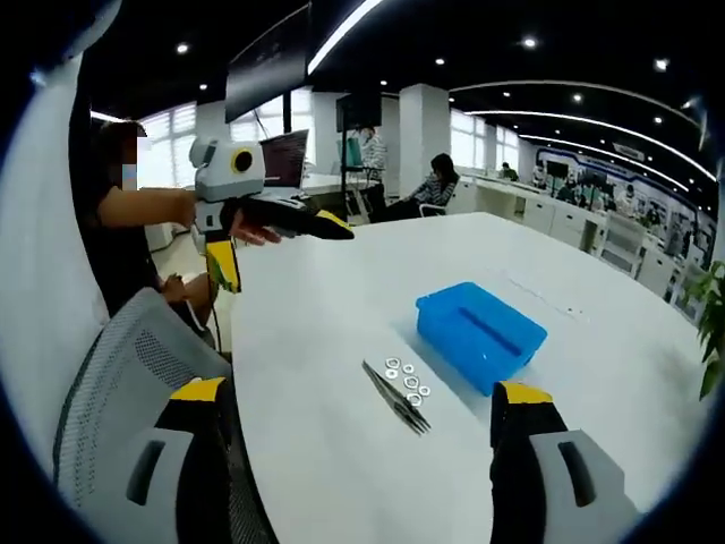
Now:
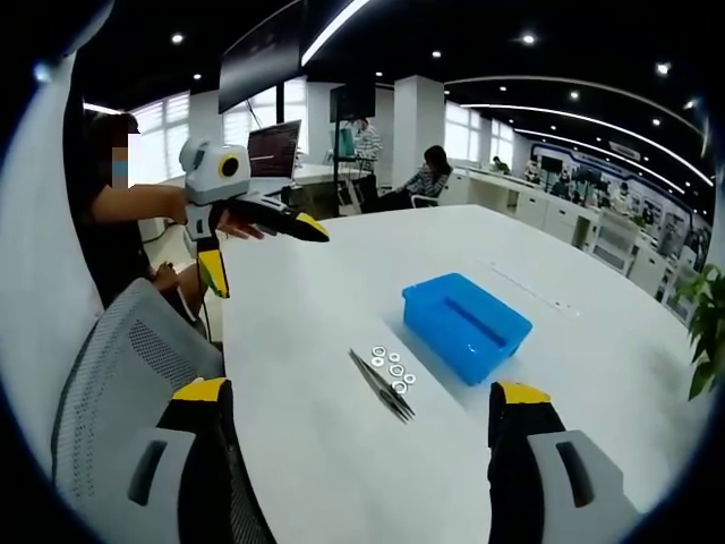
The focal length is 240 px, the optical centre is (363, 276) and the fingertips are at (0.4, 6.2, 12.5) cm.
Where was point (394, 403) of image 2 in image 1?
[409, 416]
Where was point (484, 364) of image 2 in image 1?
[499, 374]
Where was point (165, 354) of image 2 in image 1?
[172, 365]
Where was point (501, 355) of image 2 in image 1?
[516, 364]
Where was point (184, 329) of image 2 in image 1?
[191, 339]
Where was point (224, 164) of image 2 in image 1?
[237, 158]
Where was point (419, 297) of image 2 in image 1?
[433, 307]
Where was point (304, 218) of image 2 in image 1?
[325, 214]
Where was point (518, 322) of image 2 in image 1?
[533, 330]
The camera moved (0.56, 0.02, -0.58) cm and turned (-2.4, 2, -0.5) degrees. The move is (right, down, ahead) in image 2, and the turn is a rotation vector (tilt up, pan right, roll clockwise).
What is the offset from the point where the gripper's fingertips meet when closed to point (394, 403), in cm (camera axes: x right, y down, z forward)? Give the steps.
Match in image 1: (409, 416)
Lens distortion: too large to triangulate
Depth ≈ 23.7 cm
Right of the camera ≈ 3.4 cm
Down from the camera ≈ 14.1 cm
From the fingertips = (right, down, depth) - fingertips = (3.4, 14.1, 23.7) - (0.4, 6.2, 12.5) = (3.0, 7.9, 11.2) cm
Would the fingertips close on that exact spot? no
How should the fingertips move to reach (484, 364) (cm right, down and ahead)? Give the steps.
Match in image 1: (499, 374)
Lens distortion: too large to triangulate
Depth ≈ 22.5 cm
Right of the camera ≈ 13.1 cm
Down from the camera ≈ 9.6 cm
From the fingertips = (right, down, depth) - fingertips = (13.1, 9.6, 22.5) - (0.4, 6.2, 12.5) = (12.7, 3.4, 10.0) cm
Would the fingertips close on that exact spot? no
